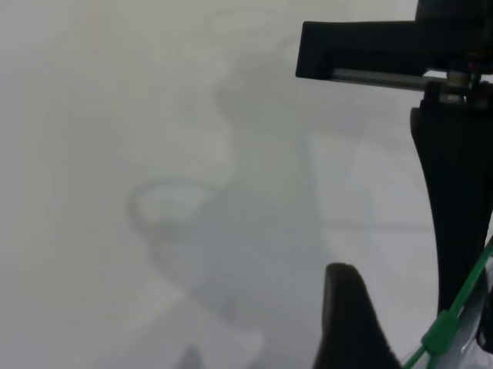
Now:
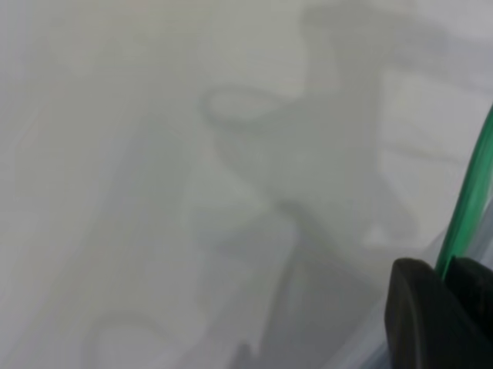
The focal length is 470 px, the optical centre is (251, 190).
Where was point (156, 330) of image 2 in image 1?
out of view
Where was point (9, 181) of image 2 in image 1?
out of view
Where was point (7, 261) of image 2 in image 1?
out of view
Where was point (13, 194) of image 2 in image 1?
out of view
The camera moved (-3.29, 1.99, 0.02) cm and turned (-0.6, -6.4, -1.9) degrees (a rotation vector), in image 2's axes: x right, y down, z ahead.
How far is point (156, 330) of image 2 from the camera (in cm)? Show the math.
In image 1: out of view, so can't triangulate
Depth by eye ~ 23.4 cm
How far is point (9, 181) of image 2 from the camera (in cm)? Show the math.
In image 1: out of view, so can't triangulate
Depth by eye ~ 25.8 cm
